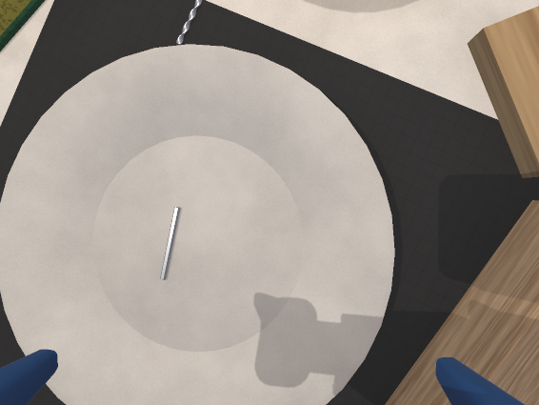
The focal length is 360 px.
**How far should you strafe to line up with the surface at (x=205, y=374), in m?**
Left by 0.035 m

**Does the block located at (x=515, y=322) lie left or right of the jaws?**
Right

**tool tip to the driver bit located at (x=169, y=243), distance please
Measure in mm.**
128 mm

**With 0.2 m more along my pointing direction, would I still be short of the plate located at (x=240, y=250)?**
No

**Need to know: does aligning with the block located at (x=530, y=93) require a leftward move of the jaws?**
No

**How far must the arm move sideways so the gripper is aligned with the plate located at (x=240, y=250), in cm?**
Left by 1.6 cm

